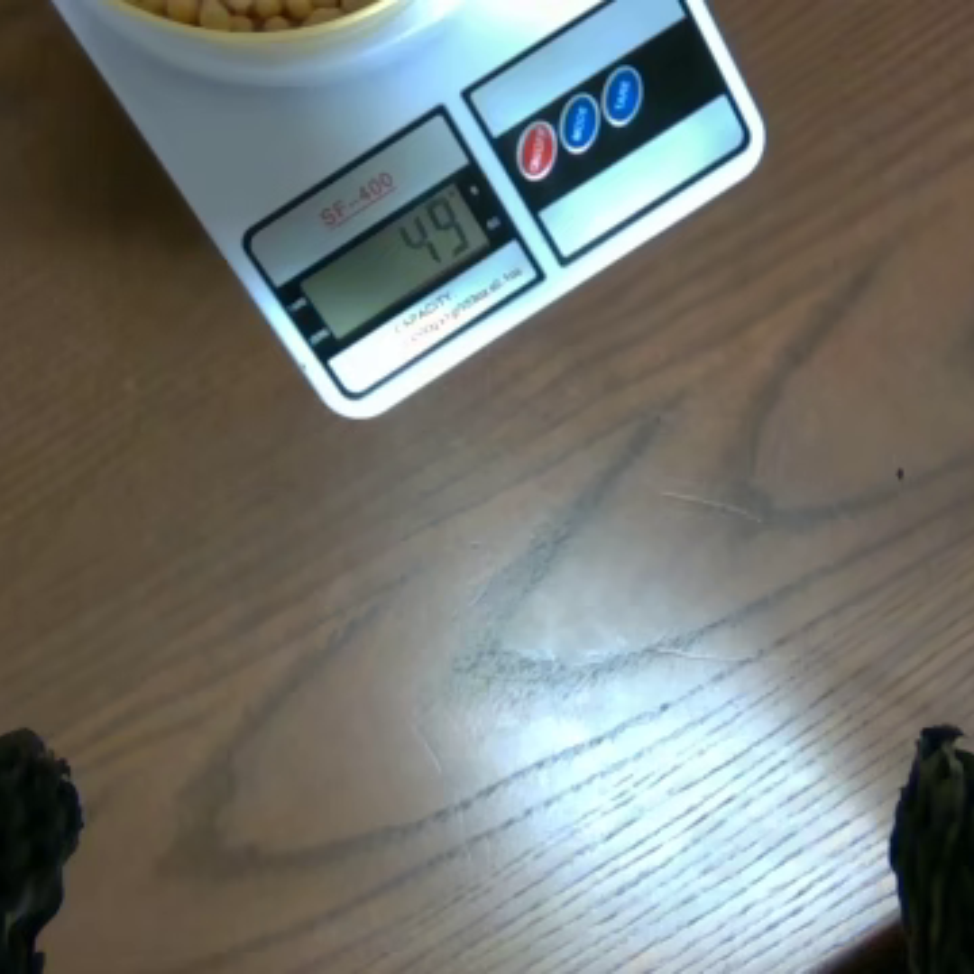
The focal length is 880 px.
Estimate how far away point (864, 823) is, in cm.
29.7
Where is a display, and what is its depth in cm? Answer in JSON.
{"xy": [428, 242], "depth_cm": 24.9}
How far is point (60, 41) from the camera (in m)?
0.251
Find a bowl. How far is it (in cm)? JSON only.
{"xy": [212, 50], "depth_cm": 20.1}
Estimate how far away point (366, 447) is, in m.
0.271
